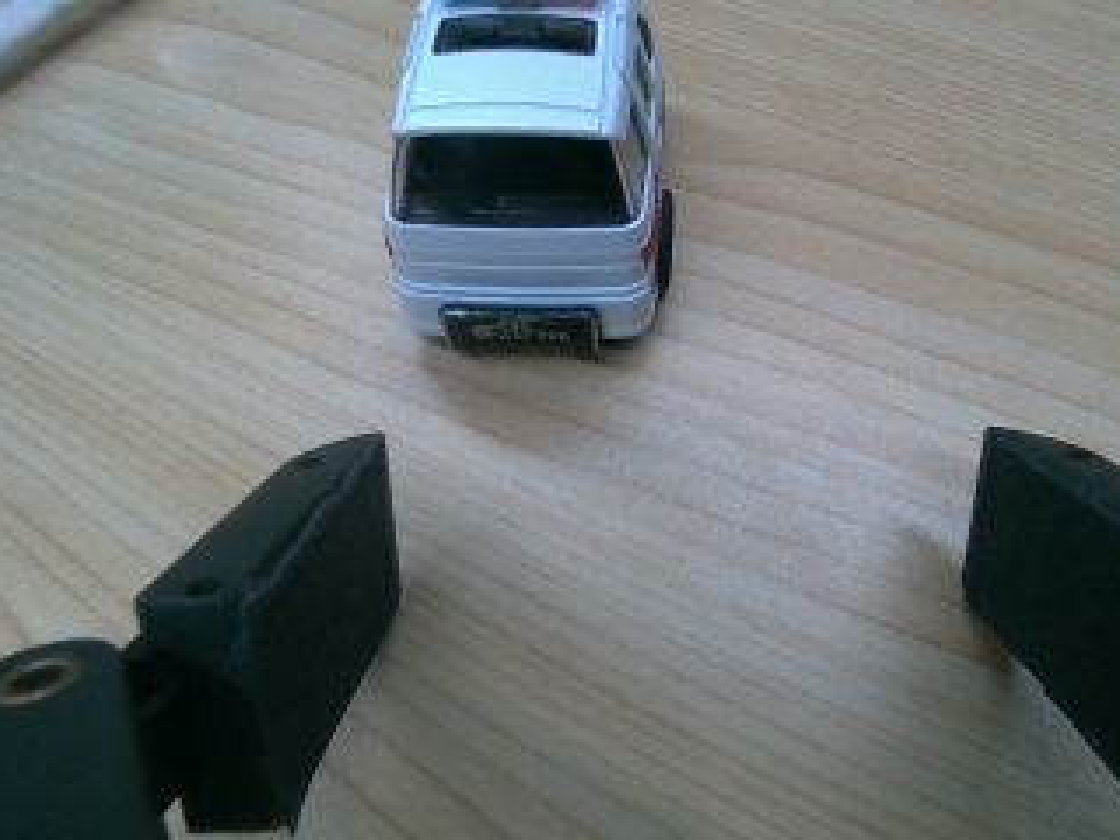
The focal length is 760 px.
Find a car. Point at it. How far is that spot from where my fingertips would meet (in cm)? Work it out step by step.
Where the fingertips would meet: at (677, 478), depth: about 11.2 cm
Car: at (530, 218), depth: about 10.3 cm
Forward = object depth - fingertip depth = 10.3 - 11.2 = -0.9 cm
Right of the fingertips: about -2.1 cm
Down from the fingertips: about -3.6 cm
Total distance = sqrt(forward^2 + right^2 + down^2) = sqrt((-0.9)^2 + (-2.1)^2 + (-3.6)^2) = 4.3 cm
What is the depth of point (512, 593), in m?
0.103
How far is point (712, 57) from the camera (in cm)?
15.7
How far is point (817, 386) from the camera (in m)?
0.119
